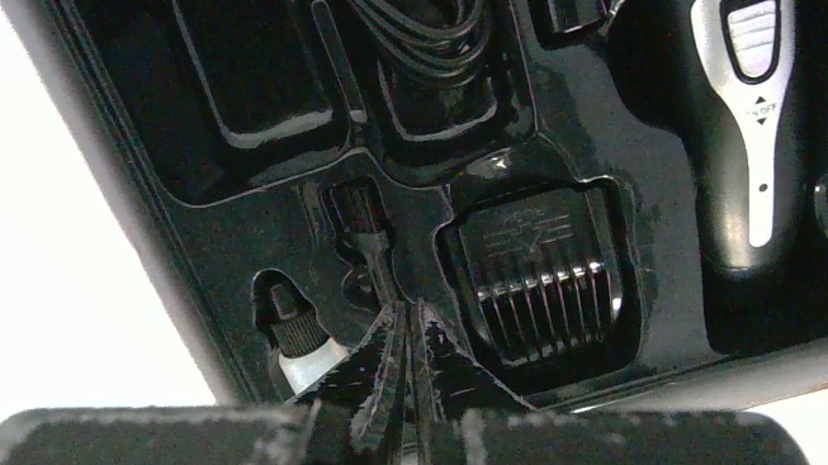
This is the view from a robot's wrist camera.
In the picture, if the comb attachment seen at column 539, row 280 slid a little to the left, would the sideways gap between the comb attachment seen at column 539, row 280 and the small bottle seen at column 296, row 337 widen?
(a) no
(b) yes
(a)

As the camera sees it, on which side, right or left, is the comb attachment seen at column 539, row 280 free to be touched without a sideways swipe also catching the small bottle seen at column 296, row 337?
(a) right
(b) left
(a)

